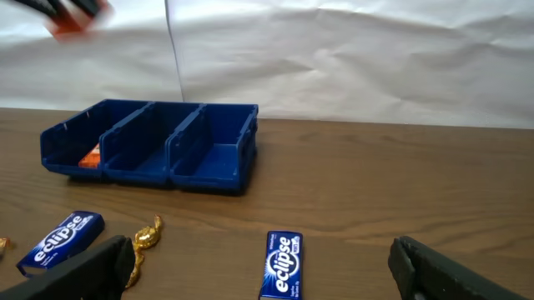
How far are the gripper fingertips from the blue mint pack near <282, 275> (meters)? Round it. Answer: 0.17
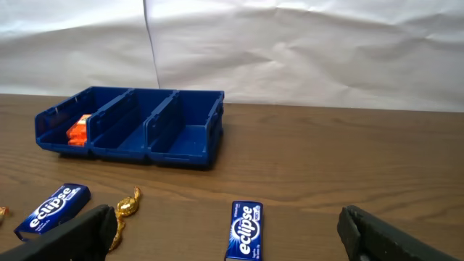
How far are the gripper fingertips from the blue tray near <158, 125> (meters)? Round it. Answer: 0.32
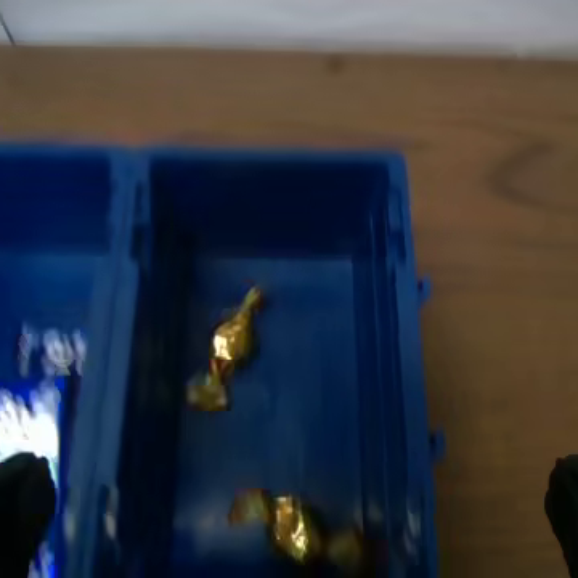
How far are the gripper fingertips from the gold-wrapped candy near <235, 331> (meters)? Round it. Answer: 0.14
